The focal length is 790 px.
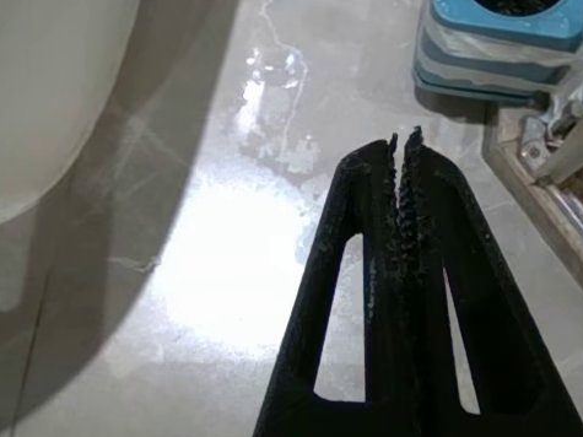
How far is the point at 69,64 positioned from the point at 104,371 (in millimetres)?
244

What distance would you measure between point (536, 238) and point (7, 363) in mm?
444

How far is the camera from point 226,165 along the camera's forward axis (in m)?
0.664

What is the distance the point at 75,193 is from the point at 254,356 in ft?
0.663

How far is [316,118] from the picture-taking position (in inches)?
26.32

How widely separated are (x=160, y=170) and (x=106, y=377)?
17.5cm

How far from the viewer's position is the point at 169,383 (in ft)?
2.100

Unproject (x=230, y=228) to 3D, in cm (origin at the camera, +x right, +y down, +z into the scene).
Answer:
(-5.1, 0.8, 65.8)

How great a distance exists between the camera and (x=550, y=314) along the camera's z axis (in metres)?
0.634

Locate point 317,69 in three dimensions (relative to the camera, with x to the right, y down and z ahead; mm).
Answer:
(22, -127, 674)

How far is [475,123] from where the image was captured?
0.663 meters

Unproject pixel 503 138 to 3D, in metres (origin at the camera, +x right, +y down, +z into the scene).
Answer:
(0.167, -0.064, 0.618)

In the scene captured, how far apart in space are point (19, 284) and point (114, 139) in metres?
0.143

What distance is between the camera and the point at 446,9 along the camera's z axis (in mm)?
503

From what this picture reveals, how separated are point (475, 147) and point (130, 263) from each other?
0.992 feet

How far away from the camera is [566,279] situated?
639mm

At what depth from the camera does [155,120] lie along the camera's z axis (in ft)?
2.204

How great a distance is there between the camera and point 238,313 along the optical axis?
0.647 m
